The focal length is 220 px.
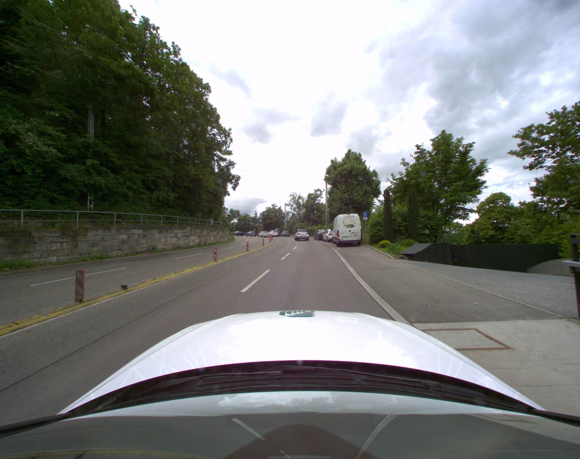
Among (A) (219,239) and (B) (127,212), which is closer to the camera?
(B) (127,212)

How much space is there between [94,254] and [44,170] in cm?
462

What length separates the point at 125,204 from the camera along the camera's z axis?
1493cm

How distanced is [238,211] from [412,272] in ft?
170

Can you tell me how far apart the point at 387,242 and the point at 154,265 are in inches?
508

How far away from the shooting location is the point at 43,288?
5.94 meters

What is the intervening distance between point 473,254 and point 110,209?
80.9ft

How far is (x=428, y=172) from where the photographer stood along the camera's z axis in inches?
656

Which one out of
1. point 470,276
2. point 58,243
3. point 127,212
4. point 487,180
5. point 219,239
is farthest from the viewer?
point 219,239

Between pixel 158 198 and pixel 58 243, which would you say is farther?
pixel 158 198

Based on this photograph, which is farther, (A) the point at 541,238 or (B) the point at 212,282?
(A) the point at 541,238

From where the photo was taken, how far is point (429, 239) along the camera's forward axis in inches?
616

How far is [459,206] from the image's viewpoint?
55.6 ft

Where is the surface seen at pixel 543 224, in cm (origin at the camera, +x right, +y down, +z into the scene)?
(2081, -32, 1810)

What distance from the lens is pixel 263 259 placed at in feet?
36.6

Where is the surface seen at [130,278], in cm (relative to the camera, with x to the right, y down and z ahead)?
(-534, 160, 709)

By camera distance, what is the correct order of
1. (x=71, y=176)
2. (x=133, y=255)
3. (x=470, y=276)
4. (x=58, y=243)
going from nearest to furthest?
(x=470, y=276) < (x=58, y=243) < (x=71, y=176) < (x=133, y=255)

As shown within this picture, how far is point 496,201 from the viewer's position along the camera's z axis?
103 ft

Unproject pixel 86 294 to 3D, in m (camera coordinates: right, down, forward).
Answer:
(-4.37, 1.38, 4.56)

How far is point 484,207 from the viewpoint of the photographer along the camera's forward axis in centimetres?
3107

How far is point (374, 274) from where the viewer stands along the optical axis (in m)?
6.95

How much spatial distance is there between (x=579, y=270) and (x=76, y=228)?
60.9ft

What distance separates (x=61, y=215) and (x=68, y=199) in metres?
1.00
